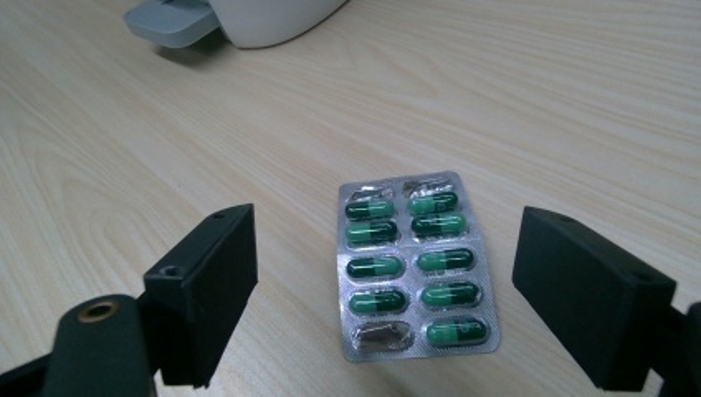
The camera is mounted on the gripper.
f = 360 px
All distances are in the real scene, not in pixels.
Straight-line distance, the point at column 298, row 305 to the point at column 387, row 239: five centimetres.
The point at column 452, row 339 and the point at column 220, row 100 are twenty centimetres apart.
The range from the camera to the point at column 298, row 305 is fifteen centimetres.
